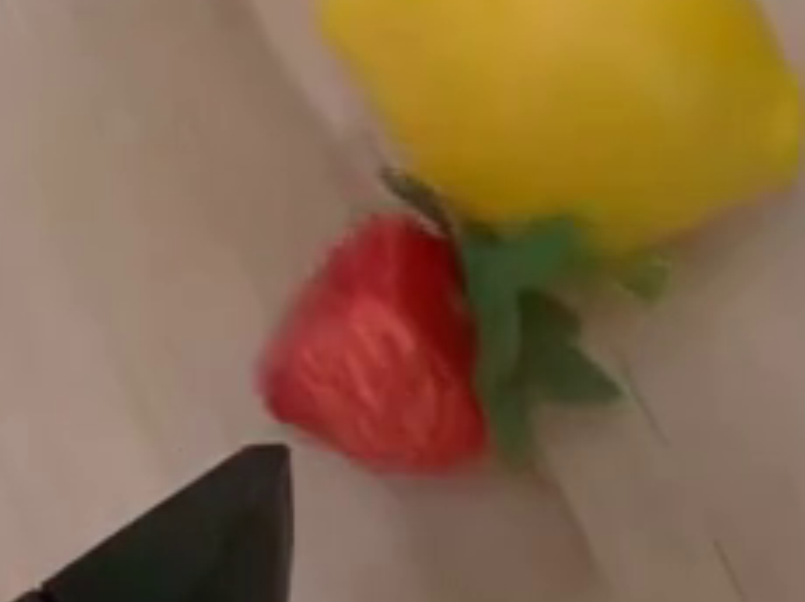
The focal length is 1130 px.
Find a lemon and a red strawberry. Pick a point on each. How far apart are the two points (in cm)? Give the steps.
Lemon: pixel (558, 47), depth ≈ 12.1 cm
Red strawberry: pixel (372, 351), depth ≈ 13.0 cm
Gap across the image ≈ 3.9 cm
Depth gap = 13.0 - 12.1 = 0.9 cm
Straight-line distance = √(gap across the image² + depth gap²) = √(3.9² + 0.9²) = 4.0 cm
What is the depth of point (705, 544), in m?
0.147
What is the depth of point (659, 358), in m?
0.153
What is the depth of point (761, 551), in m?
0.146
